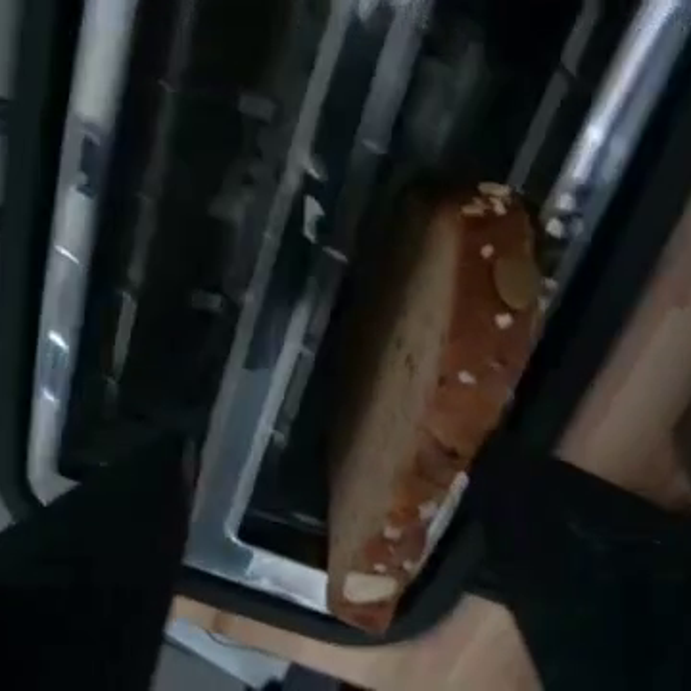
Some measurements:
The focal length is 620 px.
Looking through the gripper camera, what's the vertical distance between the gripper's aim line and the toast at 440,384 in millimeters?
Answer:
Up 18 mm.
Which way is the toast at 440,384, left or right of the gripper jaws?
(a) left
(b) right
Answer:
b
